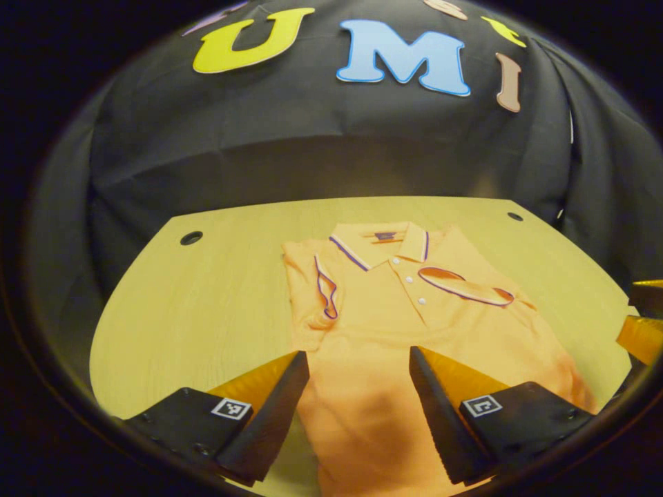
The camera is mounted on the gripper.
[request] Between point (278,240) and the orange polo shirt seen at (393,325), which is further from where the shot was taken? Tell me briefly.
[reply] Point (278,240), I'd say.
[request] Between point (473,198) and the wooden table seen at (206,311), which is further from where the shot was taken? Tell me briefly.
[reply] Point (473,198), I'd say.
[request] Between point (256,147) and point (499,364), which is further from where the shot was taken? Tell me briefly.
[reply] Point (256,147), I'd say.
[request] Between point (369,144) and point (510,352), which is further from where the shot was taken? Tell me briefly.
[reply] Point (369,144), I'd say.
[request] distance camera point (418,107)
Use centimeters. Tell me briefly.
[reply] I'd estimate 41.6 cm.
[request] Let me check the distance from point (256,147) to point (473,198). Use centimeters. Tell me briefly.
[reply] 65.9 cm
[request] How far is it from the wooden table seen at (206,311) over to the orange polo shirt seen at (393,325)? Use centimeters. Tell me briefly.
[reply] Close to 24.5 cm.
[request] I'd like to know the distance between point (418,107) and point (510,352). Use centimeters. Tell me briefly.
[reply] My estimate is 60.2 cm.
